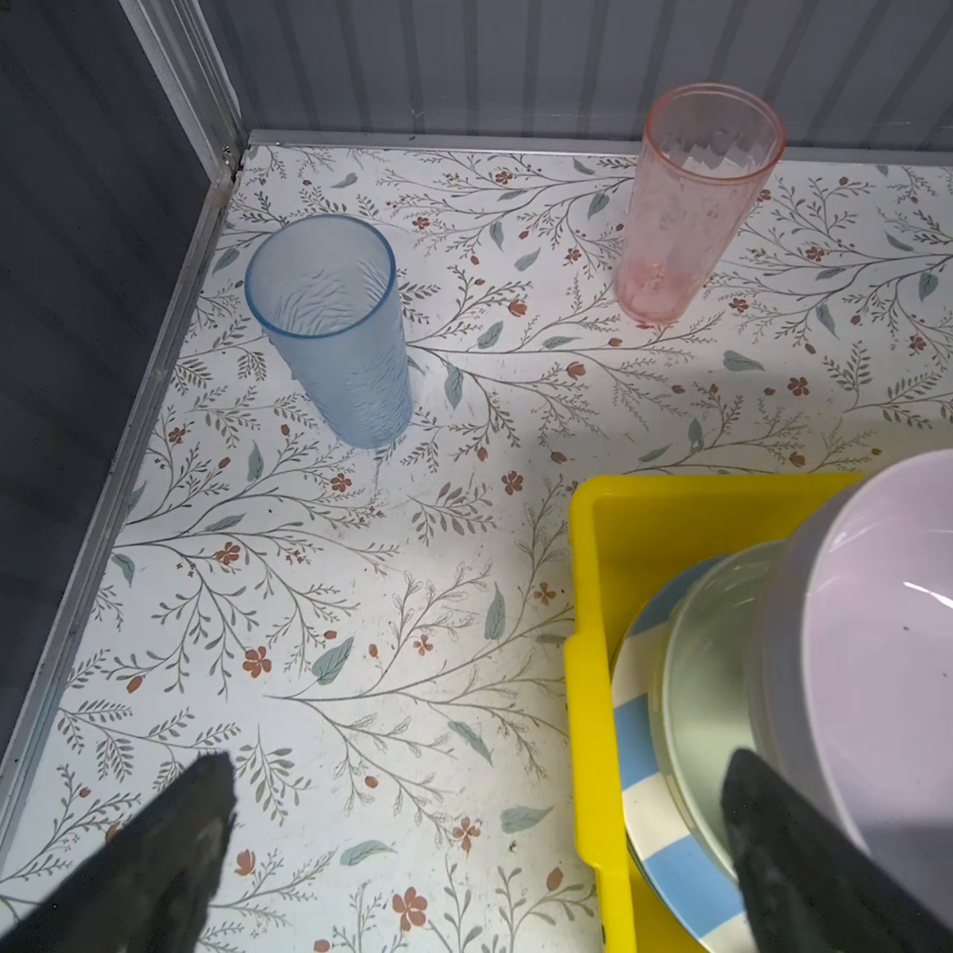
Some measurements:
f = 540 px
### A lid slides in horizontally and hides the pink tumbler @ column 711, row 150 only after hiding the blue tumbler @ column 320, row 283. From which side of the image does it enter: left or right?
Left

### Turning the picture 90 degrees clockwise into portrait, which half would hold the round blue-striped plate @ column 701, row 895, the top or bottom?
Bottom

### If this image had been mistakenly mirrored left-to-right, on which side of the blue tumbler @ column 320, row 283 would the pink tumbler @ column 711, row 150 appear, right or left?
Left

